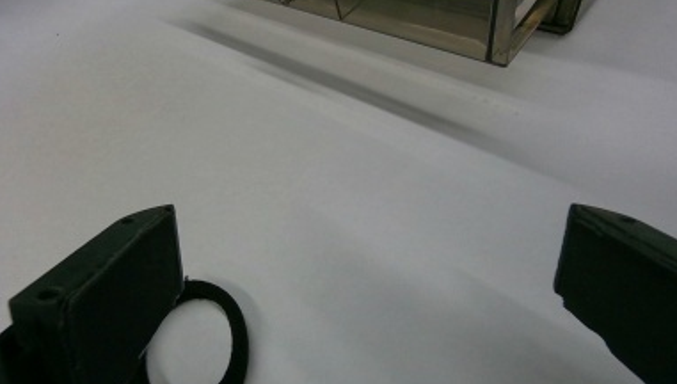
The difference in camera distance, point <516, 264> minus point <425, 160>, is -33 millimeters.
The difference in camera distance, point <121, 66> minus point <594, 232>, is 180 millimeters.
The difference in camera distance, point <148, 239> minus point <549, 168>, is -76 millimeters.
